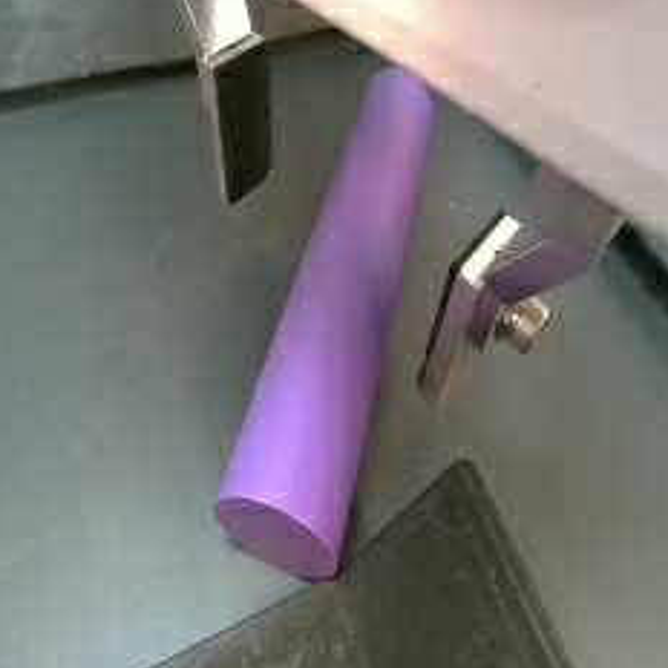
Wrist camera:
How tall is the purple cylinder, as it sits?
I'd say 3.2 centimetres.

